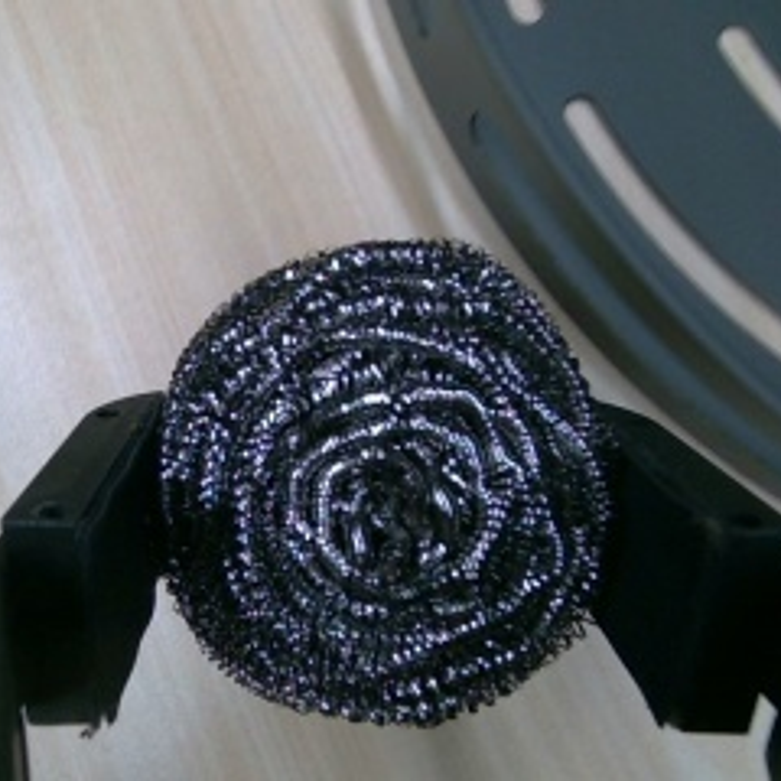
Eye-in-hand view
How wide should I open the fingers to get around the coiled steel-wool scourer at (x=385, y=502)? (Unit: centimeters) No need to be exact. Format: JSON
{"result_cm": 4}

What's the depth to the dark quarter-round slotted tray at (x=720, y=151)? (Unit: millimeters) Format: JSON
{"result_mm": 165}

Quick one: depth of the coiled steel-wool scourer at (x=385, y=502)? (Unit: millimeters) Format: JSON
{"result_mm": 68}

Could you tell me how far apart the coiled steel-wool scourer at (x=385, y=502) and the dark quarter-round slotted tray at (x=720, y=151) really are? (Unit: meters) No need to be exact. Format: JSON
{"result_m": 0.15}

